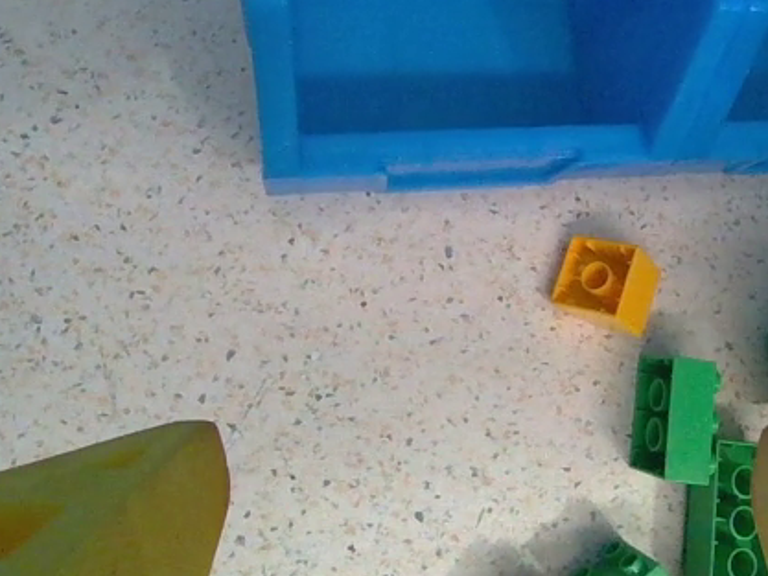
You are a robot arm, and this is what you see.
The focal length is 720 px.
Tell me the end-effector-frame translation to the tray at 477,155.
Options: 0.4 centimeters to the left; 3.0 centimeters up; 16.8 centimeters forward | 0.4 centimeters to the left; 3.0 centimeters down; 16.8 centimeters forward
0.4 centimeters to the left; 3.0 centimeters down; 16.8 centimeters forward
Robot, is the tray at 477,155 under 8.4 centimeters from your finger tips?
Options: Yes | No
No
